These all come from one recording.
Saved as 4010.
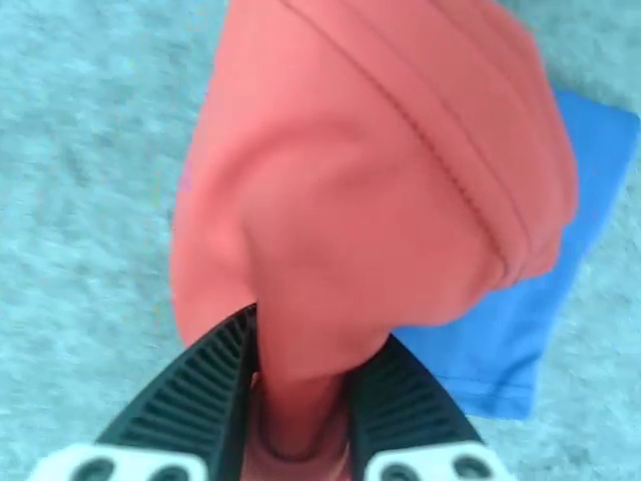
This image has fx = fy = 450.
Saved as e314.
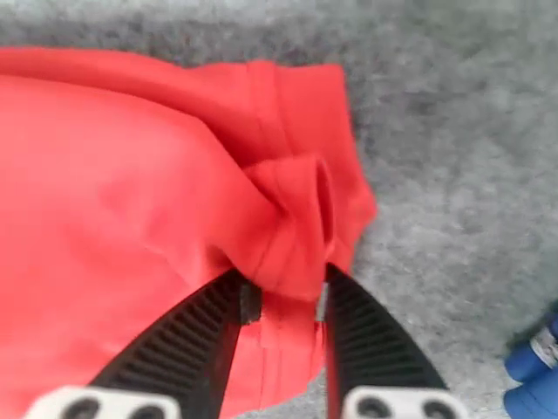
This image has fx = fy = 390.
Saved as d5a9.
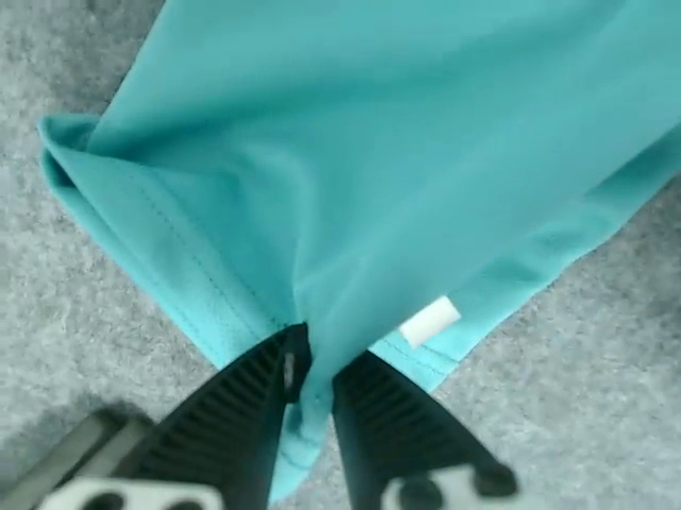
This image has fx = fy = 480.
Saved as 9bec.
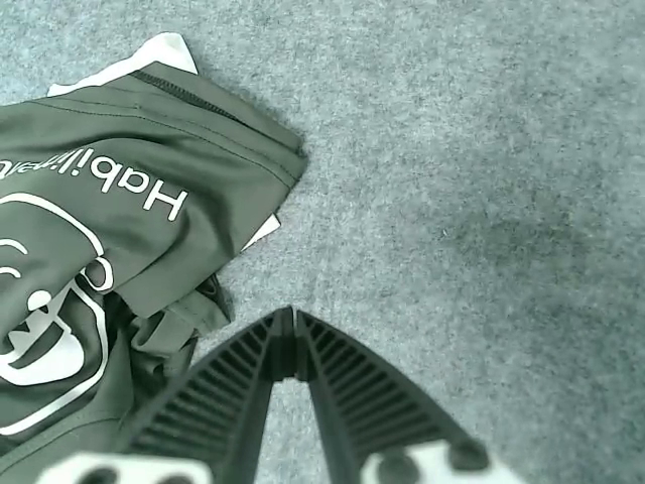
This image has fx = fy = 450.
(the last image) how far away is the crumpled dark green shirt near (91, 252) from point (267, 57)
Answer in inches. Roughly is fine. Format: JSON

{"value_in": 6}

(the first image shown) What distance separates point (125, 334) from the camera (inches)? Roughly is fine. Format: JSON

{"value_in": 9}

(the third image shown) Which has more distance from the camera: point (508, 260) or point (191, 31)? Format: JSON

{"value": "point (508, 260)"}

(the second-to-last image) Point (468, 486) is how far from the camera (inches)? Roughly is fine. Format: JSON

{"value_in": 3}

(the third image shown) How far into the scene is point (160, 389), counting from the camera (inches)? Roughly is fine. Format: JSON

{"value_in": 8}

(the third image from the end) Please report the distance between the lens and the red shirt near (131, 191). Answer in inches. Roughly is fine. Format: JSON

{"value_in": 5}

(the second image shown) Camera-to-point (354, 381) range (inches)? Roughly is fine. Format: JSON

{"value_in": 3}

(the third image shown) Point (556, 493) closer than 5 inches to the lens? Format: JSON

{"value": false}

